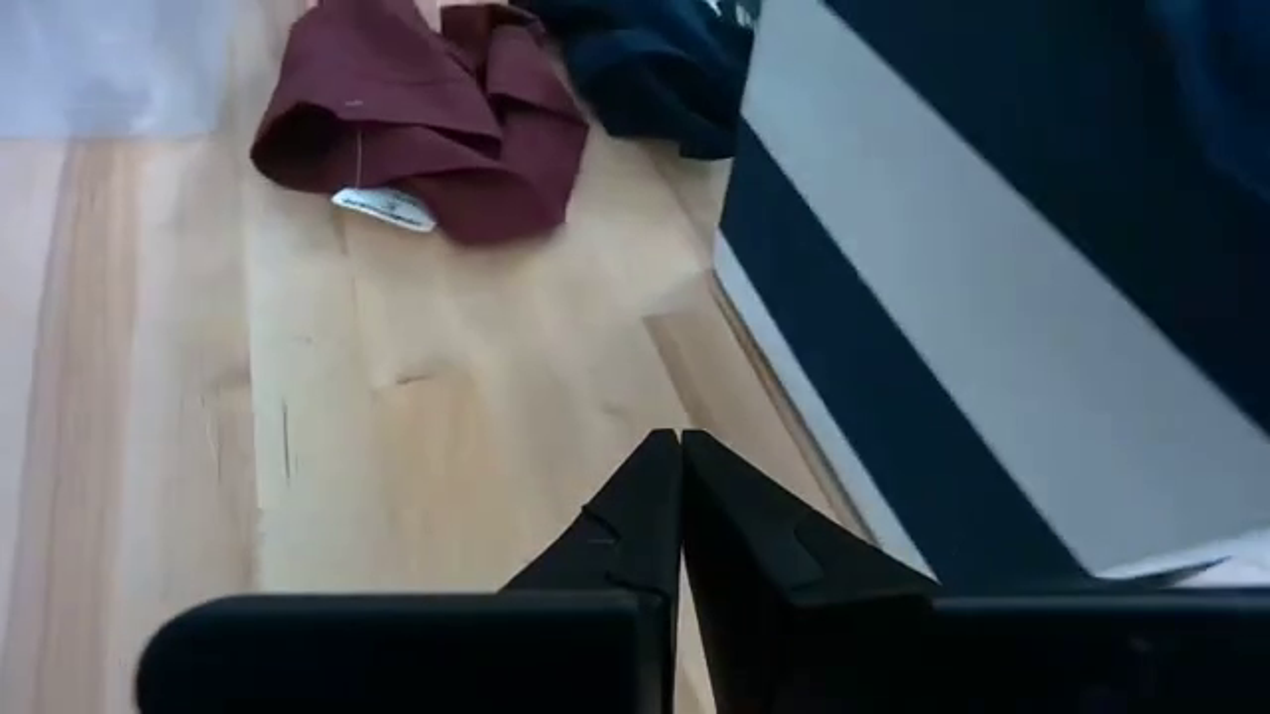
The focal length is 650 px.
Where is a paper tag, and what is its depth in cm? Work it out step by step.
Location: (381, 207)
Opposite edges: (341, 189), (436, 221)
Size in pixels = sqrt((436 - 341)^2 + (221 - 189)^2) = 100 px
Physical size: about 5.0 cm
Depth = focal length * physical size / size in pixels = 650 * 5.0 / 100 = 32.5 cm
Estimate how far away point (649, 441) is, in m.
0.099
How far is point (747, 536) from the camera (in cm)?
6.9
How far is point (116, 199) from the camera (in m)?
0.316
